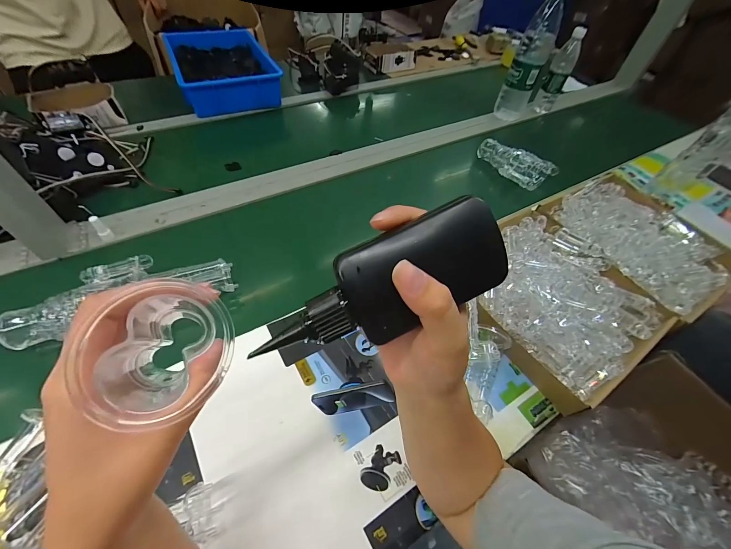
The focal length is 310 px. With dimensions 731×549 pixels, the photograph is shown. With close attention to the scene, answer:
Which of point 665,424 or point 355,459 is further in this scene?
point 665,424

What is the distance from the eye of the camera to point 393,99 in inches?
55.41

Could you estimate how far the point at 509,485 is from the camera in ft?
0.960

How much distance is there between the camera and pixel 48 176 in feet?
1.984

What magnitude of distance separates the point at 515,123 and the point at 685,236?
2.079ft

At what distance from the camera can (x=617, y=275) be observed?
0.547 metres

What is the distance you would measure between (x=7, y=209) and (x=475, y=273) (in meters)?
0.672

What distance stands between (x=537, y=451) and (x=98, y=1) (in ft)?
5.990

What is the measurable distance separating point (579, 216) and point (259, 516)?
751 mm

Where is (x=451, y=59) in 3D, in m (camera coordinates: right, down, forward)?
(0.371, -0.924, 1.321)

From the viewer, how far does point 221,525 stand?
337mm

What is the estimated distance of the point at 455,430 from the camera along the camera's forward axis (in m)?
0.230

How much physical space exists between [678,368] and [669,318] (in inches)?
7.99

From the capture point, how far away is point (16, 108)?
85.9 centimetres

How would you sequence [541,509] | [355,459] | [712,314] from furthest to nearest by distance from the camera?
[712,314] > [355,459] > [541,509]

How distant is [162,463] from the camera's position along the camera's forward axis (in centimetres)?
16.1

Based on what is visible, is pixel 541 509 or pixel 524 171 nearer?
pixel 541 509

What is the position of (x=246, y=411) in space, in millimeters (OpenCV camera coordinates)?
(-163, 189, 422)

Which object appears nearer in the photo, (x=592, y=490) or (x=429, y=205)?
(x=592, y=490)

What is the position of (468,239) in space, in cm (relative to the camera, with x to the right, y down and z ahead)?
(5.7, -2.0, 17.1)

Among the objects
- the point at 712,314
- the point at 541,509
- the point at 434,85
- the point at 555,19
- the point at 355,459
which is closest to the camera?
the point at 541,509

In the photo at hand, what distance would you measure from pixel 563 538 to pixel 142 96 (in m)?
1.663

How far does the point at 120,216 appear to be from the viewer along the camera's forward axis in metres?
0.621
